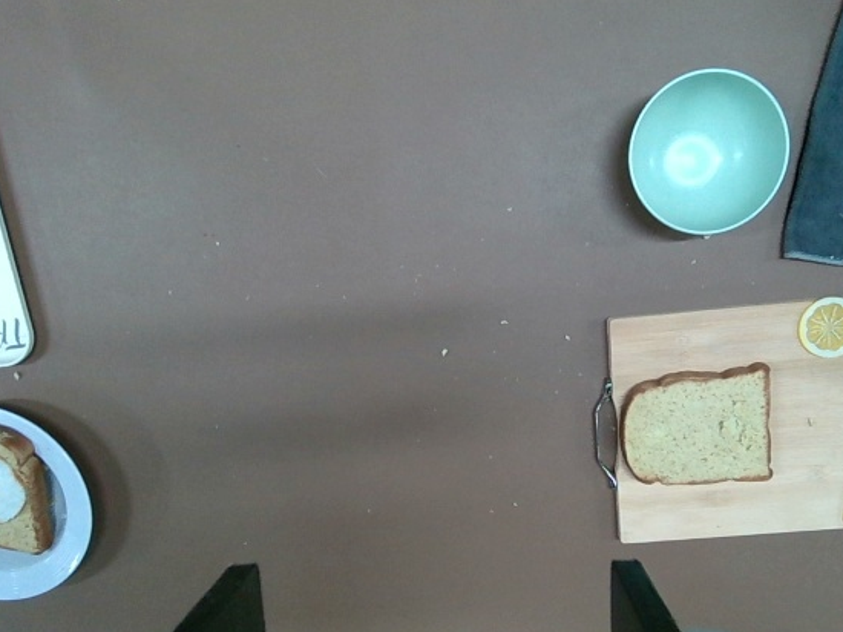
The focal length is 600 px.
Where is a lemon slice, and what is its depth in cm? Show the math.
Pixel: (829, 330)
Endpoints: (830, 298), (830, 356)
Apparent size = 356 - 298 = 58 px
Actual size ≈ 5.6 cm
Distance from the camera = focal length * actual size / apparent size = 600 * 5.6 / 58 = 57.9 cm
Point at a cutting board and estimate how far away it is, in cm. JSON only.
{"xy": [816, 391], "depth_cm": 57.3}
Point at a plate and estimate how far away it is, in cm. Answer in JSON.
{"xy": [16, 576], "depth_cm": 63.5}
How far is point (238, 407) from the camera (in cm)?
61.4
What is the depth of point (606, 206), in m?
0.56
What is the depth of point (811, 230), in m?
0.55
